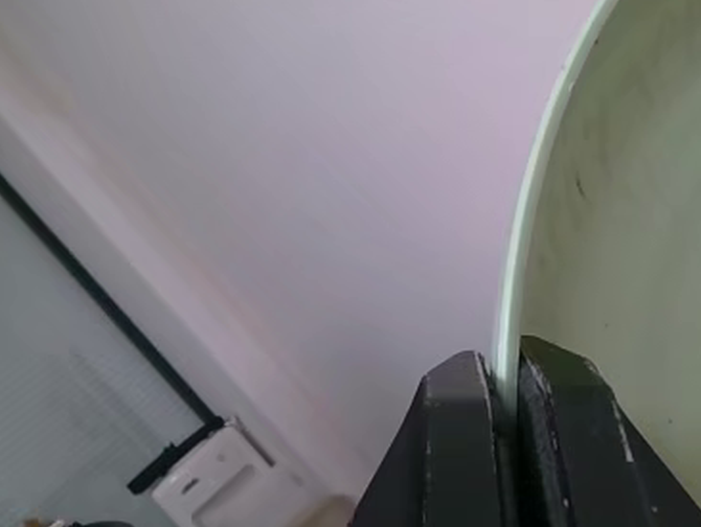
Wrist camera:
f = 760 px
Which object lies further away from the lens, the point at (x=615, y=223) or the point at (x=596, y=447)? point at (x=615, y=223)
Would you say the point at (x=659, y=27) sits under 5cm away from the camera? no
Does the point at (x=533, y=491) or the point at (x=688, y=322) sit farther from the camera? point at (x=688, y=322)
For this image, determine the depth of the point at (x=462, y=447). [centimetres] 6.9
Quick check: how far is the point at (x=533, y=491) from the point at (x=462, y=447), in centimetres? 0.9
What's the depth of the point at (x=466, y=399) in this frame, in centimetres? 7.5
